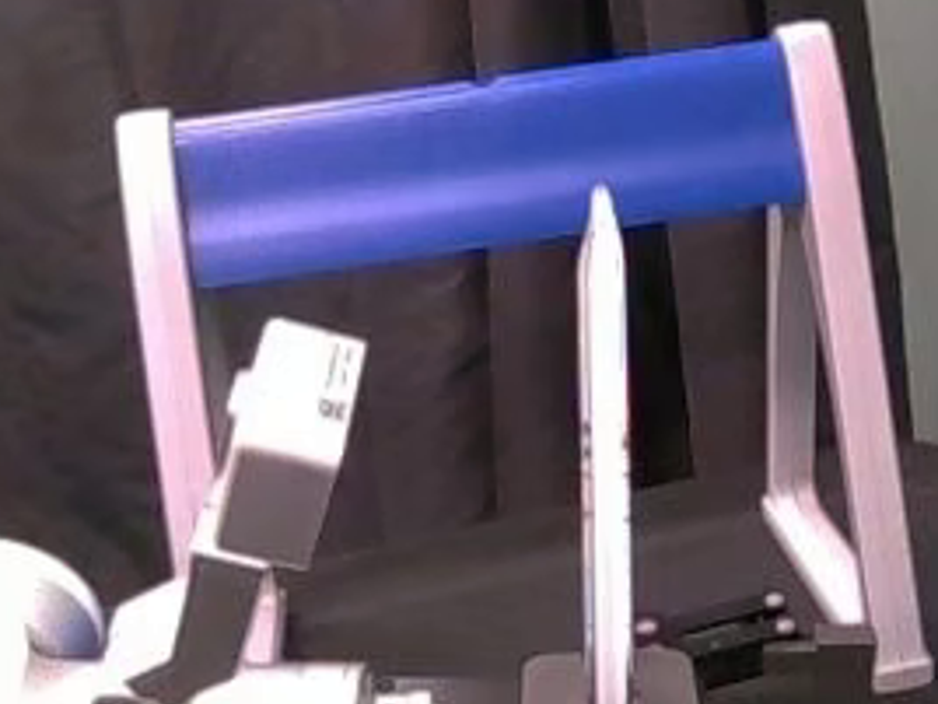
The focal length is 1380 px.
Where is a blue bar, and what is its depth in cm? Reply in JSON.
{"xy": [467, 166], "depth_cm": 57.0}
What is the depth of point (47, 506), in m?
1.38
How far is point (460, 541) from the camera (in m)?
0.77
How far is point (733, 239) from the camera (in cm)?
96.9
